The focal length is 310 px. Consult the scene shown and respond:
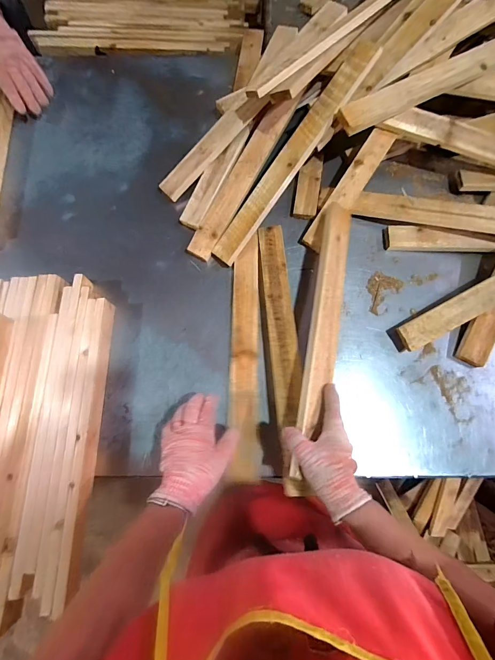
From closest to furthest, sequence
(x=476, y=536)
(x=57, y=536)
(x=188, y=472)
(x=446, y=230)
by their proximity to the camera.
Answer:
1. (x=188, y=472)
2. (x=57, y=536)
3. (x=446, y=230)
4. (x=476, y=536)

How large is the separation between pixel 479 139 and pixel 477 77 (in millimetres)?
152

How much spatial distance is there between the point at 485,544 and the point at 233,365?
51.50 inches

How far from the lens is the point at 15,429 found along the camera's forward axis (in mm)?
535

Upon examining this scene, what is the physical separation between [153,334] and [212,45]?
820 mm

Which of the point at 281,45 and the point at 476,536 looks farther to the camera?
the point at 476,536

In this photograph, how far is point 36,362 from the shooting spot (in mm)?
565

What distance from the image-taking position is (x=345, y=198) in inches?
25.67

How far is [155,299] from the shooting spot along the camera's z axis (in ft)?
2.111

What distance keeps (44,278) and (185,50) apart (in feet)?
2.398

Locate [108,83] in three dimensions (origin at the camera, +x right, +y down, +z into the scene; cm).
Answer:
(-35.0, -62.3, 78.5)

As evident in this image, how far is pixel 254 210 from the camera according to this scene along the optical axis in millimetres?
630

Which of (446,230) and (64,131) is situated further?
(64,131)

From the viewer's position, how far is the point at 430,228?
25.99 inches

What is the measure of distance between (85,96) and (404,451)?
109.3 cm

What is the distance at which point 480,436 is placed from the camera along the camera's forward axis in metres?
0.580

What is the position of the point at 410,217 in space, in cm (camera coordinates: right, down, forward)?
(33.9, -23.3, 64.5)

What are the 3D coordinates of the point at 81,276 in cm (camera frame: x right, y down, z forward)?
(-32.3, -10.4, 60.5)

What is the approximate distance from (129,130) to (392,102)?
23.00 inches

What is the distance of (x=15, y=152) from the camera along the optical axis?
0.736 m

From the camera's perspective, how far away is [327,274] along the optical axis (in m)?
0.568

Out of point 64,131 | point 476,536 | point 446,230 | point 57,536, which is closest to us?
point 57,536

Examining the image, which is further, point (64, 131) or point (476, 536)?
point (476, 536)
